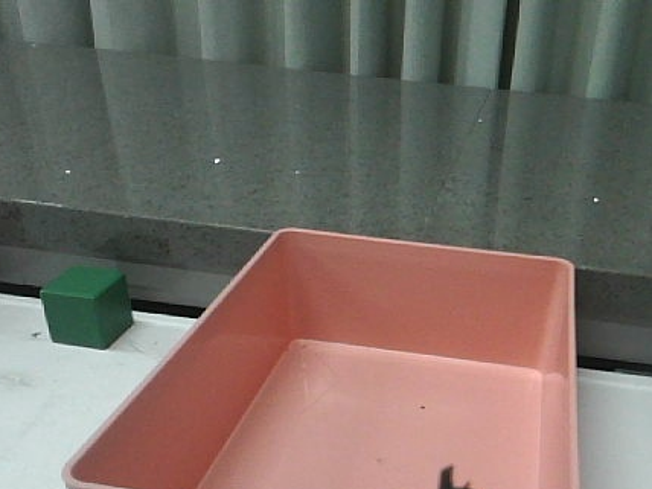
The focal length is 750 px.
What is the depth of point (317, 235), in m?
0.595
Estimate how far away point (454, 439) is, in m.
0.542
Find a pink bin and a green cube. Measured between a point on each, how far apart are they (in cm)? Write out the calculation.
Pink bin: pixel (355, 366), depth: about 61.6 cm
Green cube: pixel (84, 303), depth: about 60.5 cm
Offset in the image plane: about 22.2 cm
Depth offset = 61.6 - 60.5 = 1.1 cm
Straight-line distance = sqrt(offset in the image plane^2 + depth offset^2) = sqrt(22.2^2 + 1.1^2) = 22.2 cm
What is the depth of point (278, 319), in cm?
60.6
